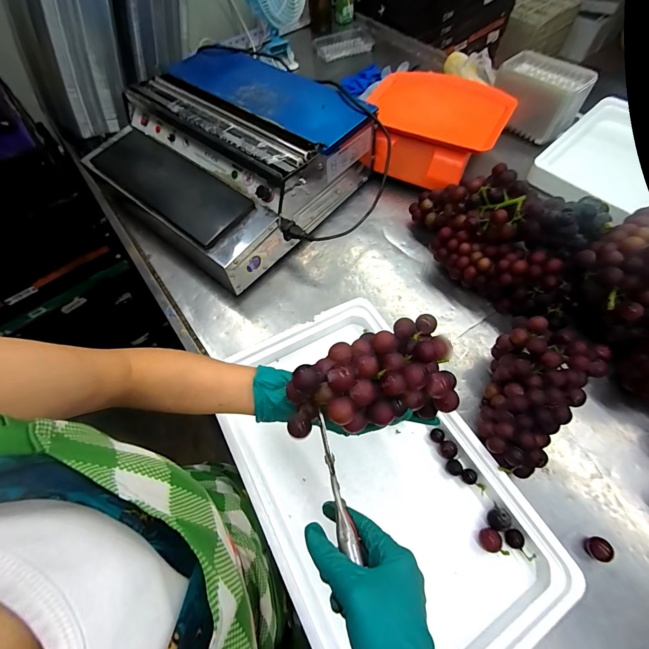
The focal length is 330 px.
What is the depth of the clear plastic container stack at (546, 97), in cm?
83.4
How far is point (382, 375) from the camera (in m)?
0.297
